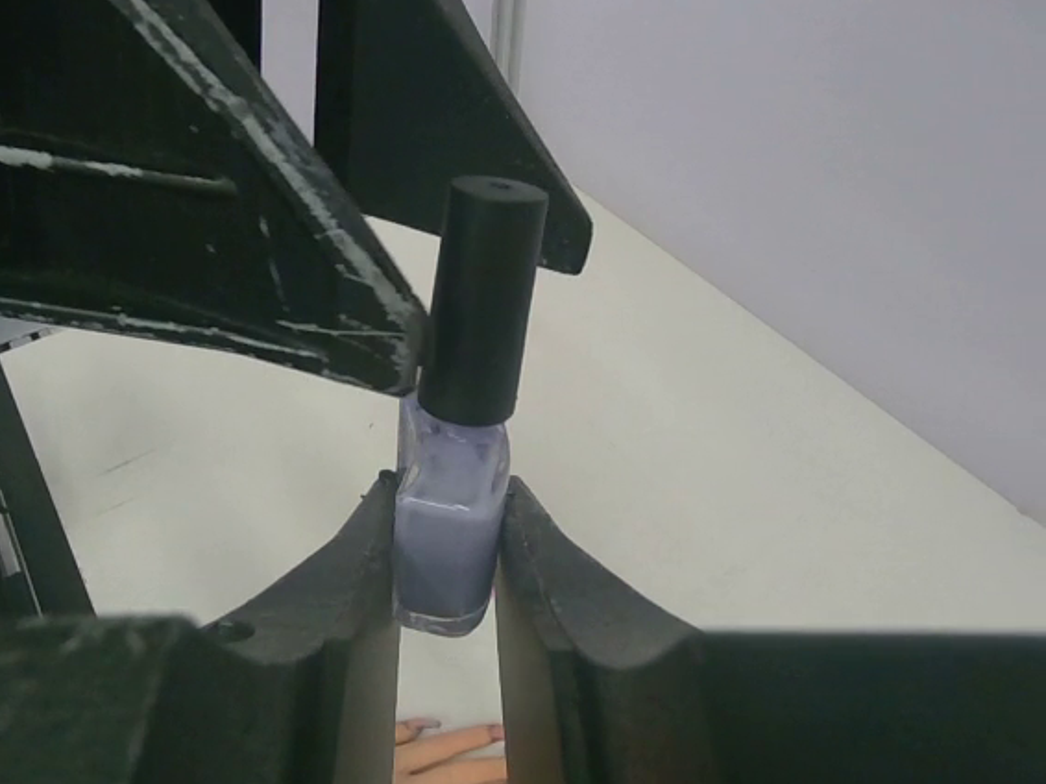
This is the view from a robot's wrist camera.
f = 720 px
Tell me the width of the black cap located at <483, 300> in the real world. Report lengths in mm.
14 millimeters
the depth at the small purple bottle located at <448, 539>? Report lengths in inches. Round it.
4 inches
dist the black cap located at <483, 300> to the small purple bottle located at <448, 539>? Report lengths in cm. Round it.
4 centimeters
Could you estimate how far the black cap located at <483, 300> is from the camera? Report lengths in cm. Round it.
11 centimeters
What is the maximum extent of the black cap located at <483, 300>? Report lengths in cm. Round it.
4 centimeters
